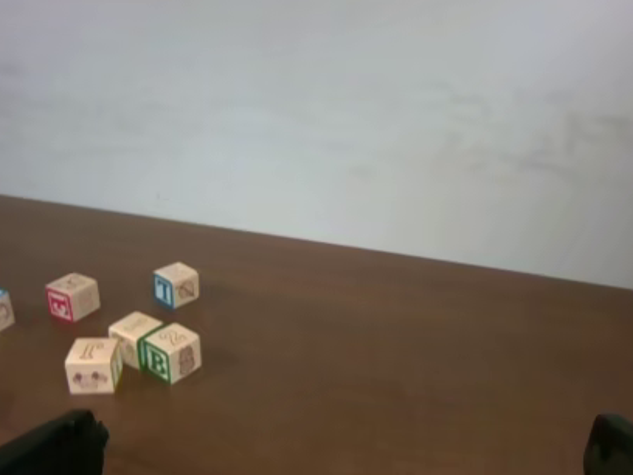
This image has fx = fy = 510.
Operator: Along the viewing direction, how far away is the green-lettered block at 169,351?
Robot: That's 38.1 centimetres.
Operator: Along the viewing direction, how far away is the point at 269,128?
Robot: That's 61.5 centimetres.
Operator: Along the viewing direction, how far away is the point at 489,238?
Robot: That's 60.7 centimetres.
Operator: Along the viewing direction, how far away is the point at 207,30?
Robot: That's 58.7 centimetres.
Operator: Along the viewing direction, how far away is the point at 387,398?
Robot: That's 39.0 centimetres.
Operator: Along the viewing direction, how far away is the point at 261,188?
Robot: That's 64.8 centimetres.
